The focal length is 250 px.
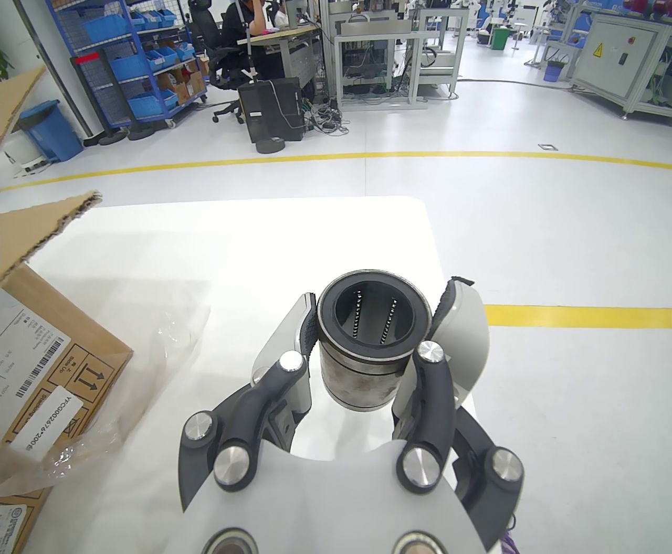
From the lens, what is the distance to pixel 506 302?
38.42 inches

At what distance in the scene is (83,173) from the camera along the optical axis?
235.0 cm

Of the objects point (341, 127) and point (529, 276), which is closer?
point (529, 276)

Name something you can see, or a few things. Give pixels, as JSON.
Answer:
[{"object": "dark metal cylinder", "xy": [361, 376]}]

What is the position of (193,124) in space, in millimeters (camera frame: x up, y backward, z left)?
(1791, -2997, 1663)

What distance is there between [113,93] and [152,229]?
12.712ft

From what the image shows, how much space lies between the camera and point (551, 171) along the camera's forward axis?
1.557 meters

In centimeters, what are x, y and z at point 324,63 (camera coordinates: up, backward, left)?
(253.6, -300.3, 10.2)

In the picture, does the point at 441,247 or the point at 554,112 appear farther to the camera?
the point at 554,112

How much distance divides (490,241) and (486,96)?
2464 millimetres

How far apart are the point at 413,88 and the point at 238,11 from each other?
6.175 feet

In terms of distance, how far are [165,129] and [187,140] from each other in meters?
0.673

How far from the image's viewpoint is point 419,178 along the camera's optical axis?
1641mm

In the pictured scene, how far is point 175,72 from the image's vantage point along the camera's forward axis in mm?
3053

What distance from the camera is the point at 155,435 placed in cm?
18.9

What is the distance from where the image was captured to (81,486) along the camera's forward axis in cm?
16.6

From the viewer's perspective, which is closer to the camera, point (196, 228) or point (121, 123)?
point (196, 228)

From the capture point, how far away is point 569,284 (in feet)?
3.280
